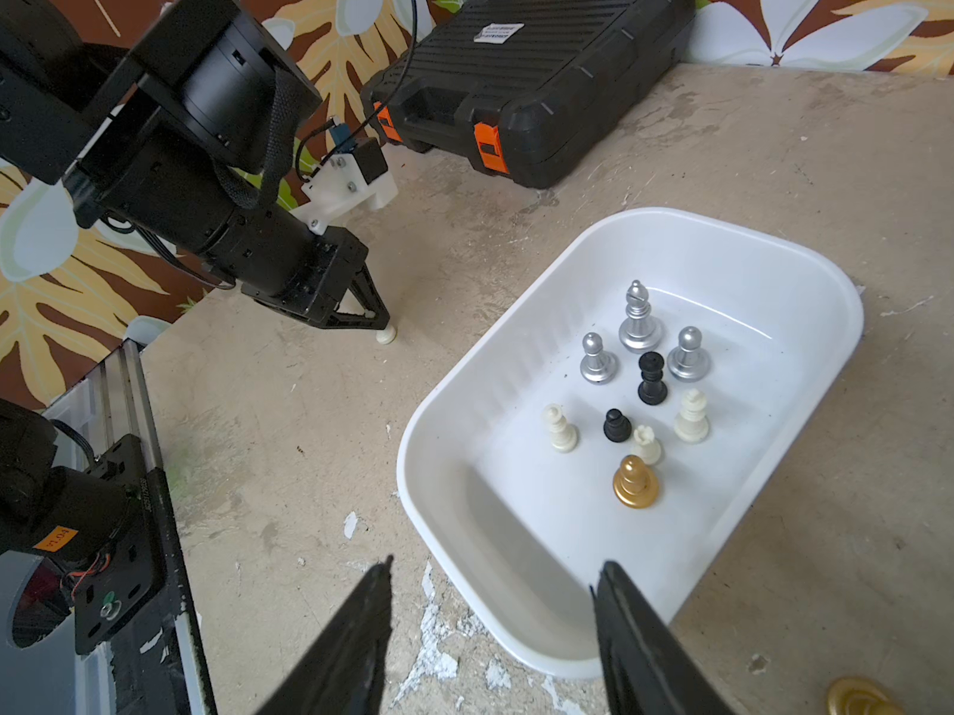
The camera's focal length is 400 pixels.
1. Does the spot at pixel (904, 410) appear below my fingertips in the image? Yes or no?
no
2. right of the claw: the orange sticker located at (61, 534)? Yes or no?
no
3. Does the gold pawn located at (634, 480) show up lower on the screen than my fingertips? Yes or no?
no
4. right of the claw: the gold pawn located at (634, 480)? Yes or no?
yes
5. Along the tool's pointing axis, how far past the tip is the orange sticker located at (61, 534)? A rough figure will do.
16 cm
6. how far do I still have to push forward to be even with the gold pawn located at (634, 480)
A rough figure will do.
11 cm
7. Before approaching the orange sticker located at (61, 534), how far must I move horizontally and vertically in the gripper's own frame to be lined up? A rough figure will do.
left: 35 cm, down: 17 cm
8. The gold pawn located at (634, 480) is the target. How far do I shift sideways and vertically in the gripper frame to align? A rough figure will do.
right: 8 cm, down: 7 cm
